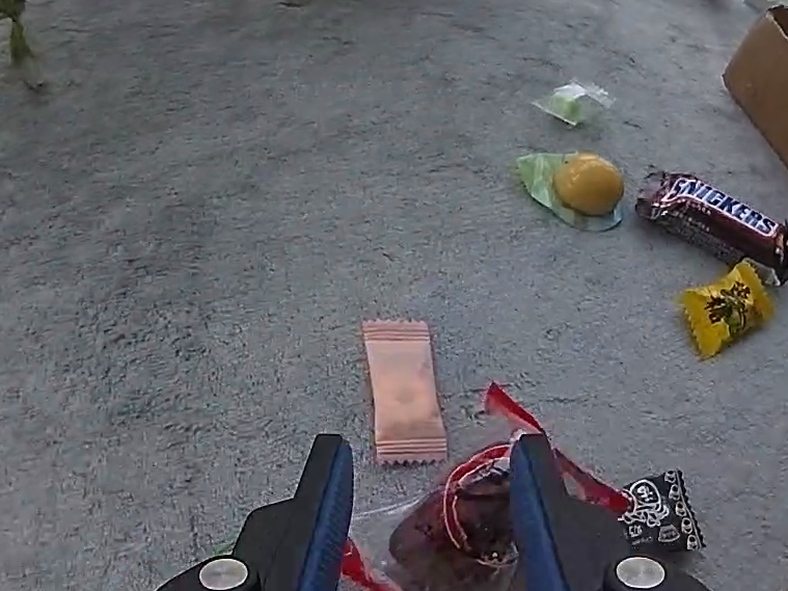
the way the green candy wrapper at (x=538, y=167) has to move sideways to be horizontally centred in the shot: left.
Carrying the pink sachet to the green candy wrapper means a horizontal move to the right in the frame.
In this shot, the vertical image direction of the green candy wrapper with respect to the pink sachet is up.
